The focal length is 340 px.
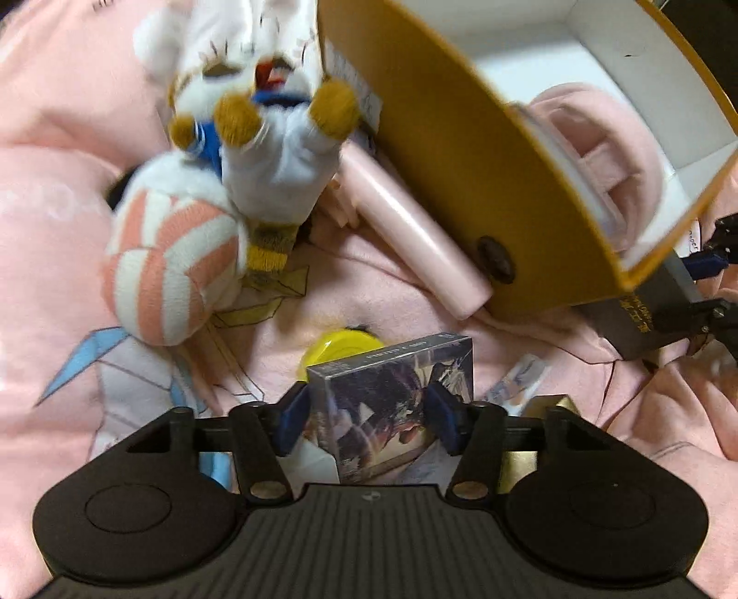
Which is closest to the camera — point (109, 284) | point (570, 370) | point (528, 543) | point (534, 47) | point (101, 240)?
point (528, 543)

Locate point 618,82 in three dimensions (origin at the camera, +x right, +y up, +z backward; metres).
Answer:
(0.269, 0.237, -0.241)

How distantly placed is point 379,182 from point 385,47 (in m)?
0.075

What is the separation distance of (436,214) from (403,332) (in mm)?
72

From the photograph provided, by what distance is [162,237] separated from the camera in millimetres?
100

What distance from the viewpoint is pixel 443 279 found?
0.177 metres

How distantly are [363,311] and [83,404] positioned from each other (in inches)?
5.64

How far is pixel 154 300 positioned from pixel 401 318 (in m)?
0.125

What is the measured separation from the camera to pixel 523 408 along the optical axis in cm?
17.5

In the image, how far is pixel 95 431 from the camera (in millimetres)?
88

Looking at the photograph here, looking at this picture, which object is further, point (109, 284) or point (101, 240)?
point (101, 240)

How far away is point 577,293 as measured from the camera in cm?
11.8

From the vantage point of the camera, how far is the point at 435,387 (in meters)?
0.141

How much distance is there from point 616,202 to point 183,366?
201mm

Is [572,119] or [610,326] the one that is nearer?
[572,119]

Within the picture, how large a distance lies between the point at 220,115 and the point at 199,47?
0.583ft

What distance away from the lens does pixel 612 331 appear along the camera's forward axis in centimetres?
19.2

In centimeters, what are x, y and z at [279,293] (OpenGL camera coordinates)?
(-4.9, 0.3, -18.5)

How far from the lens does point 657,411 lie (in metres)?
0.145

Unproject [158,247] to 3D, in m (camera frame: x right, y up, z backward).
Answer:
(-0.070, 0.017, -0.098)

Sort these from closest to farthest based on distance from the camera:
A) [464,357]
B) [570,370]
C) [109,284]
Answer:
[109,284], [464,357], [570,370]

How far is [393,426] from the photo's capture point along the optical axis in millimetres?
143

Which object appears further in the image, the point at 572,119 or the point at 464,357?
the point at 464,357
